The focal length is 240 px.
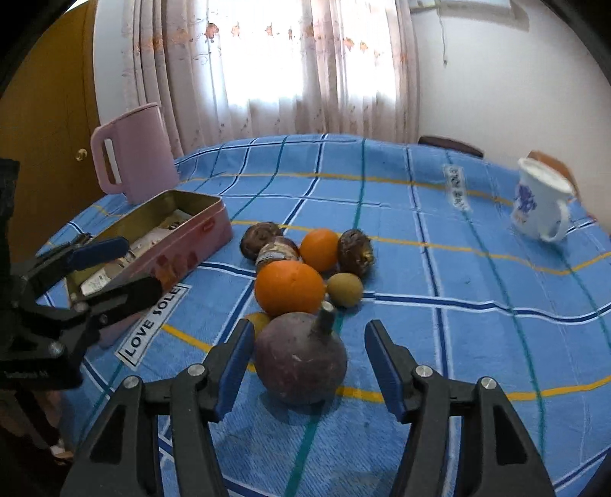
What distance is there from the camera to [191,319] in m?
0.168

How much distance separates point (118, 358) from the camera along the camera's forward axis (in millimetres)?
135

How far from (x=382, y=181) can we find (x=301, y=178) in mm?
134

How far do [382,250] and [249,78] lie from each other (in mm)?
1243

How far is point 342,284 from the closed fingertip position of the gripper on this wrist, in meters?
0.047

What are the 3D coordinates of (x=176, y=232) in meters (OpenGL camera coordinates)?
(-0.122, 0.029, -0.191)

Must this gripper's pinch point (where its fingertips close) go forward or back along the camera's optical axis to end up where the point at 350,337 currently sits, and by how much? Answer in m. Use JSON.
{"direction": "forward", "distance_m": 0.021}

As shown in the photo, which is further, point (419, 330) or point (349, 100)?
point (349, 100)

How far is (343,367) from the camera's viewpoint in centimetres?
10.7

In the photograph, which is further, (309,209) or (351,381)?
(309,209)

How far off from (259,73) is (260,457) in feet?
4.644

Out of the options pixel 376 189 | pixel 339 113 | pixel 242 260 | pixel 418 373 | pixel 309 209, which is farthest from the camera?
pixel 339 113

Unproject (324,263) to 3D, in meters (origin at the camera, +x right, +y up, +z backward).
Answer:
(0.013, 0.000, -0.190)

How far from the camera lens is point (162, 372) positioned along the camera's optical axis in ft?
0.427

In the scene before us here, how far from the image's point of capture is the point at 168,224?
0.978 feet

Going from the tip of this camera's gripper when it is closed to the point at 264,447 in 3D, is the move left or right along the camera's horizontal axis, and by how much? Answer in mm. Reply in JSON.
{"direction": "left", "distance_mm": 24}

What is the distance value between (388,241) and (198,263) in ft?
0.642

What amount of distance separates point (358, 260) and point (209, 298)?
5.01 inches

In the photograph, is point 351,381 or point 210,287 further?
point 210,287

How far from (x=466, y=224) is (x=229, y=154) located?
17.84 inches

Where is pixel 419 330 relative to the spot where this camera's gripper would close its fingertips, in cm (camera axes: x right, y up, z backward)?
(7.7, -1.0, -1.6)

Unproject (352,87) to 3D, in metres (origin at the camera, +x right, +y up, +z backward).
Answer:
(0.317, 1.248, -1.301)

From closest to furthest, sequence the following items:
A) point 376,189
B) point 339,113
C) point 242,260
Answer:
point 242,260 → point 376,189 → point 339,113

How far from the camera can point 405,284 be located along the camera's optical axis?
0.590ft

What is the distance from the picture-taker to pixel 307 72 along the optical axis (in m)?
1.040

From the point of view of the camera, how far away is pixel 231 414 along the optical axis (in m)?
0.110

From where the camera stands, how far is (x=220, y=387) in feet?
0.225
